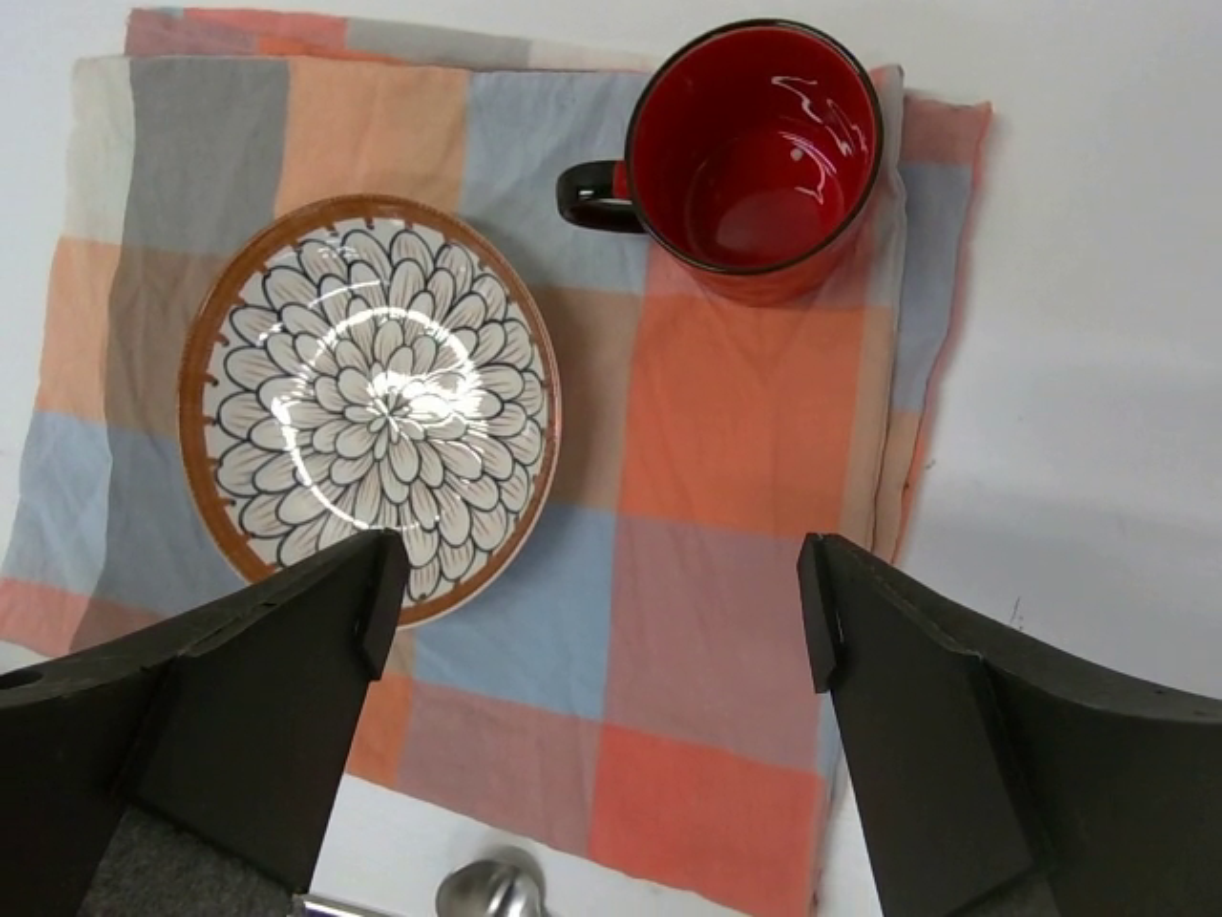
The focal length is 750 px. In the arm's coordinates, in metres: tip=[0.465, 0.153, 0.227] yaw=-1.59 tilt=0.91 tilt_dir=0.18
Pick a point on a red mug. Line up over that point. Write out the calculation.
Red mug: at (753, 151)
Going straight down, the gripper lands at: (728, 503)
Offset right in the picture ≈ 0.012 m
Offset up in the picture ≈ 0.153 m
Picture right, in the arm's axes = (cos(yaw), sin(yaw)) = (cos(-1.59), sin(-1.59)) = (-0.019, -1.000)
Picture up, in the arm's axes = (-sin(yaw), cos(yaw)) = (1.000, -0.019)
Move = offset right × picture right + offset up × picture up = 0.012 × (-0.019, -1.000) + 0.153 × (1.000, -0.019) = (0.153, -0.015) m
Goal = tip + move = (0.465, 0.153) + (0.153, -0.015) = (0.618, 0.138) m
Length of the move = √(0.153² + (-0.015)²) = 0.154 m
Lined up before moving (within 0.02 m)? 0.154 ≥ 0.02, so no
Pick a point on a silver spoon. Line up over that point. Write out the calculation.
Silver spoon: at (489, 887)
Going straight down, the gripper lands at: (728, 503)
Offset right in the picture ≈ -0.114 m
Offset up in the picture ≈ -0.188 m
Picture right, in the arm's axes = (cos(yaw), sin(yaw)) = (cos(-1.59), sin(-1.59)) = (-0.019, -1.000)
Picture up, in the arm's axes = (-sin(yaw), cos(yaw)) = (1.000, -0.019)
Move = offset right × picture right + offset up × picture up = -0.114 × (-0.019, -1.000) + (-0.188) × (1.000, -0.019) = (-0.186, 0.118) m
Goal = tip + move = (0.465, 0.153) + (-0.186, 0.118) = (0.279, 0.271) m
Length of the move = √((-0.186)² + 0.118²) = 0.220 m
Lined up before moving (within 0.02 m)? 0.220 ≥ 0.02, so no
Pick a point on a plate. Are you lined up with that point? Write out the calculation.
Plate: at (367, 381)
Going straight down, the gripper lands at: (728, 503)
Offset right in the picture ≈ -0.182 m
Offset up in the picture ≈ 0.059 m
Picture right, in the arm's axes = (cos(yaw), sin(yaw)) = (cos(-1.59), sin(-1.59)) = (-0.019, -1.000)
Picture up, in the arm's axes = (-sin(yaw), cos(yaw)) = (1.000, -0.019)
Move = offset right × picture right + offset up × picture up = -0.182 × (-0.019, -1.000) + 0.059 × (1.000, -0.019) = (0.062, 0.181) m
Goal = tip + move = (0.465, 0.153) + (0.062, 0.181) = (0.527, 0.334) m
Length of the move = √(0.062² + 0.181²) = 0.191 m
Lined up (within 0.02 m)? 0.191 ≥ 0.02, so no
